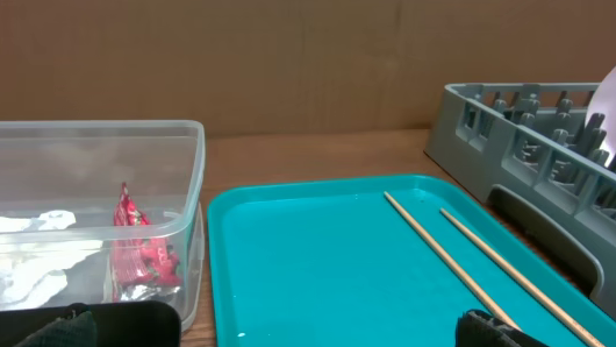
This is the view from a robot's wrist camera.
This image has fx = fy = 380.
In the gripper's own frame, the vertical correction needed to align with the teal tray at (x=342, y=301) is 15 cm down.
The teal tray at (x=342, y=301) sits 24 cm from the gripper's fingertips.
